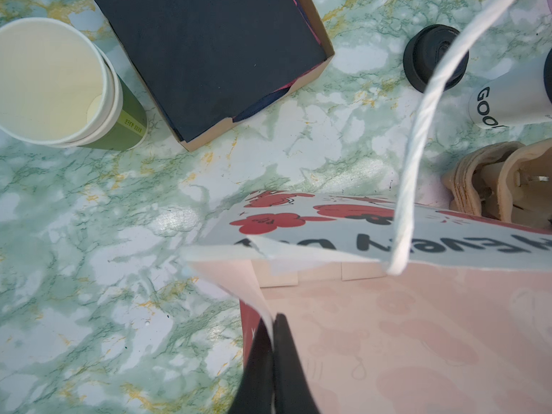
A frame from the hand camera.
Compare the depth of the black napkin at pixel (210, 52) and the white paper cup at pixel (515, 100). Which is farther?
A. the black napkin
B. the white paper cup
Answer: B.
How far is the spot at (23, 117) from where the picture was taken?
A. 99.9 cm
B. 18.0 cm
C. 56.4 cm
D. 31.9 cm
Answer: B.
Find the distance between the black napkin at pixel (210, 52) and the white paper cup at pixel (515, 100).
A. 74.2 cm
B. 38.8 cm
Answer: B.
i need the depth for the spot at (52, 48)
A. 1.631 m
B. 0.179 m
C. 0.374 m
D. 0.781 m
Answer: B.
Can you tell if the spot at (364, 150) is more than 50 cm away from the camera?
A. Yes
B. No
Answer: B.
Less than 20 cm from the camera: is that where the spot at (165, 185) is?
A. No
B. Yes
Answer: A.
